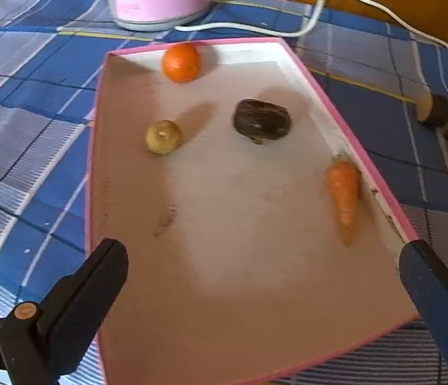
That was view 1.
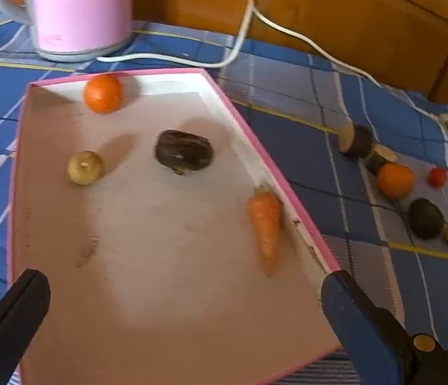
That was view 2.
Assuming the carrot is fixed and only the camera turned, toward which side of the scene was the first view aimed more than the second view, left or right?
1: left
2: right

1

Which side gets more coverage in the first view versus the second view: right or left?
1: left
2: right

1

